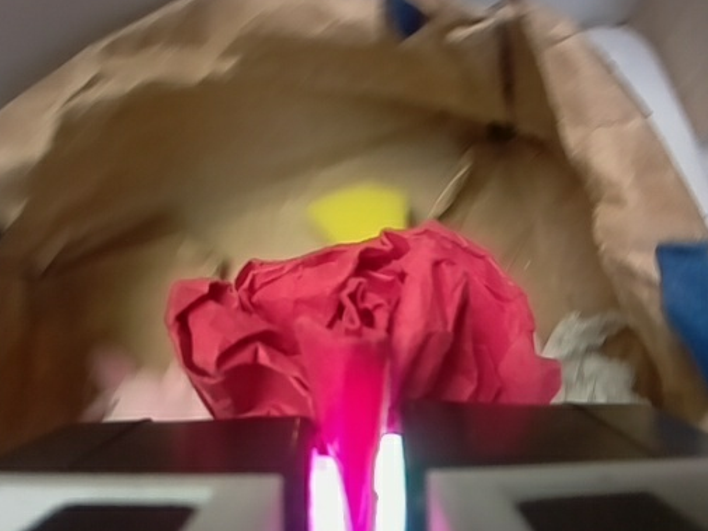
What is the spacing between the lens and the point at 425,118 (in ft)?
0.703

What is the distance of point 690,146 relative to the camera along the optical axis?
0.216 m

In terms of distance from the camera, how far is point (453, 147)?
8.55 inches

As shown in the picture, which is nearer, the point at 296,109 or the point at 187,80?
the point at 187,80

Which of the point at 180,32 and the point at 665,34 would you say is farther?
the point at 665,34

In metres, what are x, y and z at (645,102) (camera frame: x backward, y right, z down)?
(-0.220, 0.141, -0.079)

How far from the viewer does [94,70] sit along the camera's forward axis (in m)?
0.136

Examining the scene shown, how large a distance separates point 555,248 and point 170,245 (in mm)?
177

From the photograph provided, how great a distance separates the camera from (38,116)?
0.136 meters

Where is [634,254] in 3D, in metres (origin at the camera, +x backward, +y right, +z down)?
(-0.111, 0.068, -0.003)

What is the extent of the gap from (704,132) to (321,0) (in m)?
0.189

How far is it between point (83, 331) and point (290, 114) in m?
0.146

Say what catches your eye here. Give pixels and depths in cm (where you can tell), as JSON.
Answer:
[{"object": "paper wad", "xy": [600, 362], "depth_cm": 16.8}, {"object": "red paper", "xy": [368, 320]}]

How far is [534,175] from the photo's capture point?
20.1cm

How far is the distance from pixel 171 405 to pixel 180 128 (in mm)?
116

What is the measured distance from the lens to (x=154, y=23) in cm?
13.9

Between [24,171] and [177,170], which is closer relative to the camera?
[24,171]

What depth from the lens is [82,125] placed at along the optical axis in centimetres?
14.0
